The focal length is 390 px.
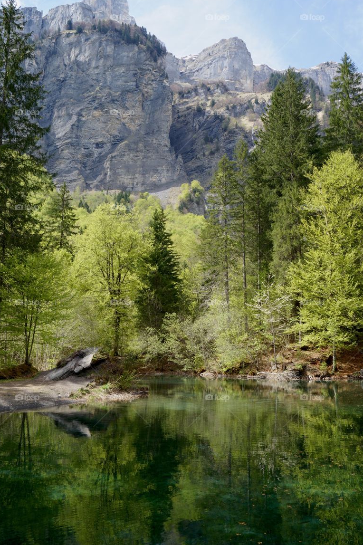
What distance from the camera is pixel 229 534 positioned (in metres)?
5.61

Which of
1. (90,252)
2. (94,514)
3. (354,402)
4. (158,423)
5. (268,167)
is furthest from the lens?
(268,167)

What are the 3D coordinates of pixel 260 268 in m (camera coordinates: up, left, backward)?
(0.37, -6.95, -34.82)

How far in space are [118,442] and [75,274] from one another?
18403mm

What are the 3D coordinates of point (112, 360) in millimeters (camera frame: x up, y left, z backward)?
(-5207, 4063, -23328)

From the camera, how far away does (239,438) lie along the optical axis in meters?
11.1

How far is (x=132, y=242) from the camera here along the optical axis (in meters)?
29.4

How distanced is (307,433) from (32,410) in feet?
32.6

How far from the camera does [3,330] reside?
2020cm

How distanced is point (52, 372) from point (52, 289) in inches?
171

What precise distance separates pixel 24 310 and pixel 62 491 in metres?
14.0

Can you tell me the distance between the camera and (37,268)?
66.0 feet

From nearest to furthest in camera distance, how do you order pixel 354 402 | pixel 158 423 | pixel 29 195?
pixel 158 423
pixel 354 402
pixel 29 195

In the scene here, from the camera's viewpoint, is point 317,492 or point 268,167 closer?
point 317,492

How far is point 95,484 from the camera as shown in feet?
24.6

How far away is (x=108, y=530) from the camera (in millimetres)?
5702

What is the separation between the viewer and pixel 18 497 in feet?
22.6

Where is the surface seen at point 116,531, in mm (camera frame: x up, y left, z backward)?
(-3743, 935, -5670)

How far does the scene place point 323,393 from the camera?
19.7 metres

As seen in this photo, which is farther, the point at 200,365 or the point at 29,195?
the point at 200,365

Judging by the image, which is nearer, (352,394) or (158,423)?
(158,423)

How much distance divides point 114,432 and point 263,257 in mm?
26651

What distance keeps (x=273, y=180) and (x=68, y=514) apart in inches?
1275
